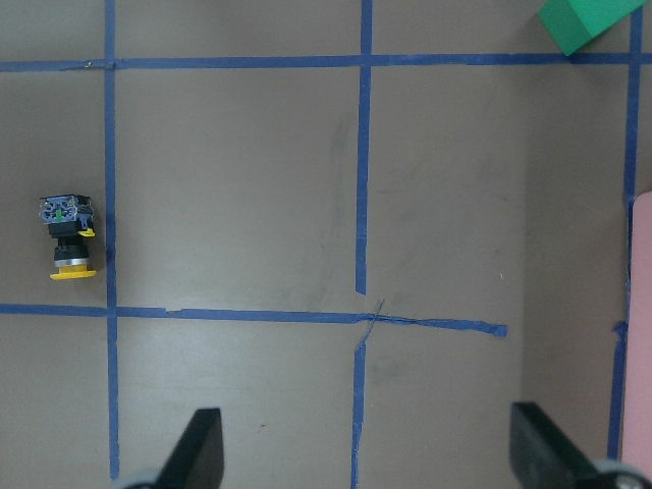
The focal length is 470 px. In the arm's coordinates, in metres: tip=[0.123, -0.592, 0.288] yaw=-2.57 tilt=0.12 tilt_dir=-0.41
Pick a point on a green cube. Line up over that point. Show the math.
Green cube: at (574, 22)
Where the gripper would land: (364, 306)
Gap right in the image ≈ 0.171 m
Gap up in the image ≈ 0.230 m
Image right, in the arm's axes = (cos(yaw), sin(yaw)) = (cos(-2.57), sin(-2.57)) = (-0.841, -0.541)
Image up, in the arm's axes = (-sin(yaw), cos(yaw)) = (0.541, -0.841)
Move = gap right × image right + gap up × image up = 0.171 × (-0.841, -0.541) + 0.230 × (0.541, -0.841) = (-0.019, -0.286) m
Goal = tip + move = (0.123, -0.592) + (-0.019, -0.286) = (0.104, -0.878) m
Distance to move = √((-0.019)² + (-0.286)²) = 0.287 m
Lined up before moving (within 0.02 m)? 0.287 ≥ 0.02, so no
